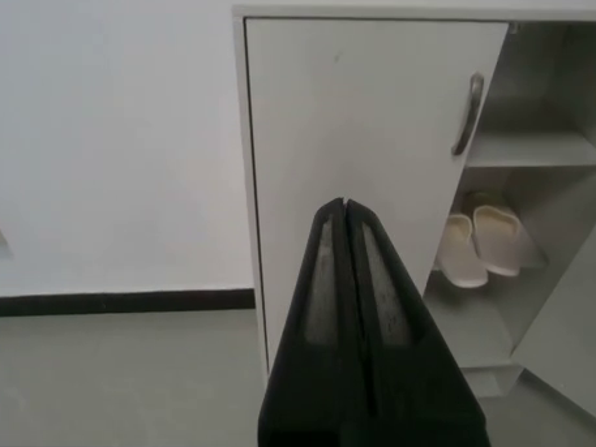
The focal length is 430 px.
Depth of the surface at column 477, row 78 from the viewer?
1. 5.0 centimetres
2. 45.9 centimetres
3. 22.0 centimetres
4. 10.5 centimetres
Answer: 2
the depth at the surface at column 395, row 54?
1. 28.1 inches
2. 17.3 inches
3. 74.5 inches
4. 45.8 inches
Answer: 2
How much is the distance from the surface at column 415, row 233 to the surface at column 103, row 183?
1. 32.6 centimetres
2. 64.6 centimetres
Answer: 2
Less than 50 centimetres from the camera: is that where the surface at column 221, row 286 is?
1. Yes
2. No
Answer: 2
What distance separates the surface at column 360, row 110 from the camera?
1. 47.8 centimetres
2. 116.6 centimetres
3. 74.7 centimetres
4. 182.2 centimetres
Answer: 1
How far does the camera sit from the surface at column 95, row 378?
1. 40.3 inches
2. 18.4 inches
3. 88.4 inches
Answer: 1
